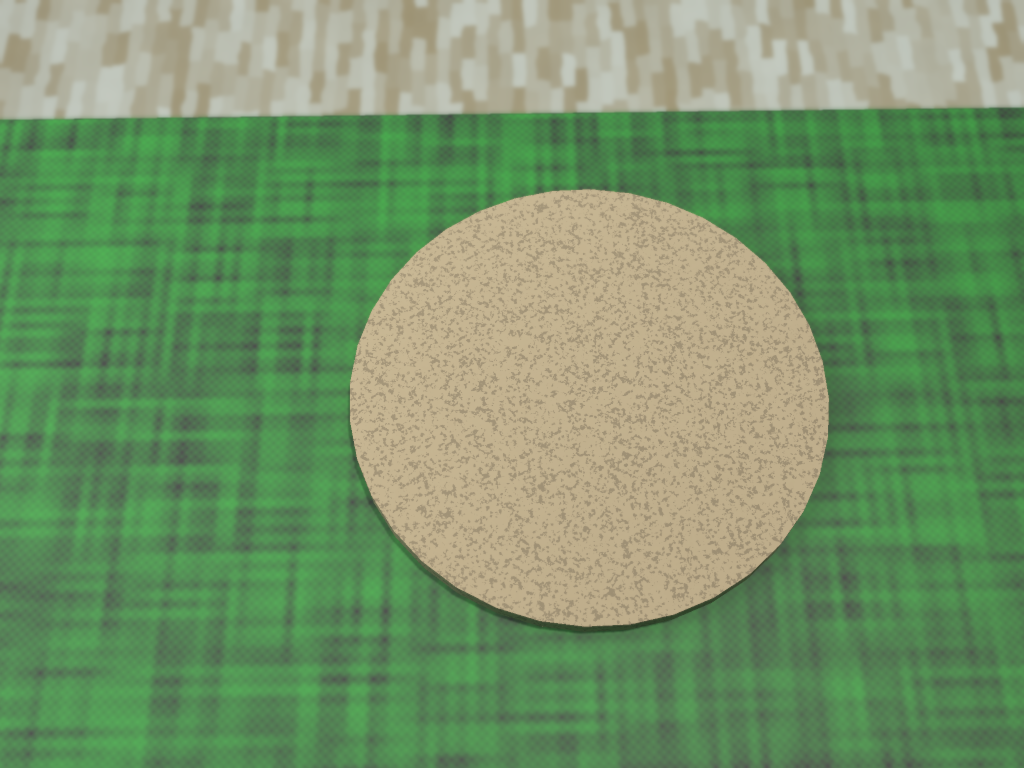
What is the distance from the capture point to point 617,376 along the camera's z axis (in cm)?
24.7

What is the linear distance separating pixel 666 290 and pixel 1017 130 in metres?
0.092

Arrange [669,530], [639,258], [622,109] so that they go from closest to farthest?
[669,530] → [639,258] → [622,109]

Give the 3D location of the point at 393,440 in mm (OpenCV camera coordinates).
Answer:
(-23, 11, 241)

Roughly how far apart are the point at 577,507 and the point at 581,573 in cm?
1.3

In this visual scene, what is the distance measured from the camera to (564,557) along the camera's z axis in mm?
231

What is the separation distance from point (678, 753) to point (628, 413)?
0.212ft

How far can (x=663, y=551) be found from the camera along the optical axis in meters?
0.231

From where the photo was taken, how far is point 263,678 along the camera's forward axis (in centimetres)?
22.6

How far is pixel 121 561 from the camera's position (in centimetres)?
23.5

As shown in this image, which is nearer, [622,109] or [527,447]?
[527,447]

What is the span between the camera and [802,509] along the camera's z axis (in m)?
0.235

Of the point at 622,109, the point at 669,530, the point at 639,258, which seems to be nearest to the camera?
the point at 669,530

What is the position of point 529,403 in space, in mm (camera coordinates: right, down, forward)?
(3, 4, 244)

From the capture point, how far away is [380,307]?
0.253 m

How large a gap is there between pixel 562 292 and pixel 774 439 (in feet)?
0.171

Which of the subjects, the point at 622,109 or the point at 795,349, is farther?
the point at 622,109

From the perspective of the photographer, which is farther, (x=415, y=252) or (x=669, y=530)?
(x=415, y=252)

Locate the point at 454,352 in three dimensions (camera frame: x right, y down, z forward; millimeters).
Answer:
(-12, -6, 249)

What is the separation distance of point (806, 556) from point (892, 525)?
0.018 meters

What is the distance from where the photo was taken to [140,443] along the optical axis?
0.245m

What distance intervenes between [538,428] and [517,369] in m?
0.013

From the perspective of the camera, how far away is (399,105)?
1.181 m
